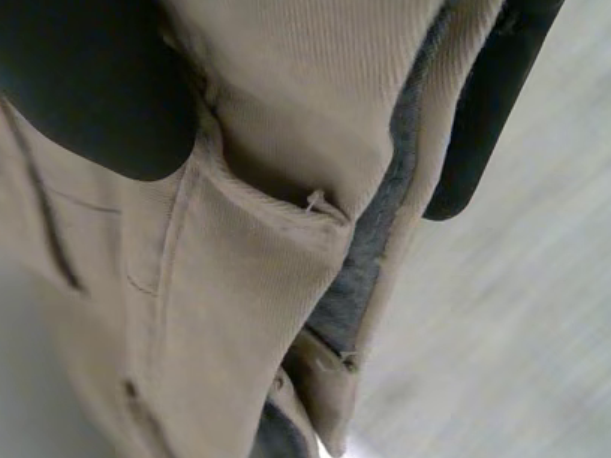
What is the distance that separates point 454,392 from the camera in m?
0.533

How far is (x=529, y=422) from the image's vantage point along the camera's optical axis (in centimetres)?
51.1

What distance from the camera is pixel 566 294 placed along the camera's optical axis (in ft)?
1.651

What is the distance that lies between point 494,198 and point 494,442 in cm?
20.7

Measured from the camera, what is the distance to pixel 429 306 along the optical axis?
1.780 ft

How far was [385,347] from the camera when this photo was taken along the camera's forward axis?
21.91 inches

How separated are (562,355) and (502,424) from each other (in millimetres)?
77

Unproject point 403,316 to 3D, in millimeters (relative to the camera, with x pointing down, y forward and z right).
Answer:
(79, 551, 88)

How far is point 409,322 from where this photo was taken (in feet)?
1.799

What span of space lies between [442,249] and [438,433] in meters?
0.161

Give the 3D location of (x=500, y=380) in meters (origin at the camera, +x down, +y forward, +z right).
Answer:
(0.128, 0.520, 0.164)

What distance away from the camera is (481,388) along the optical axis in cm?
52.5

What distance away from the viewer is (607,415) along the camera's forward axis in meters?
0.492

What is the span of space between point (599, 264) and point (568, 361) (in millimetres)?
83

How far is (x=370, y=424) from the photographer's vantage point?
0.558 m

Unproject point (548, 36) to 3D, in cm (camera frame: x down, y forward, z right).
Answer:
(-16.4, 51.0, 20.6)
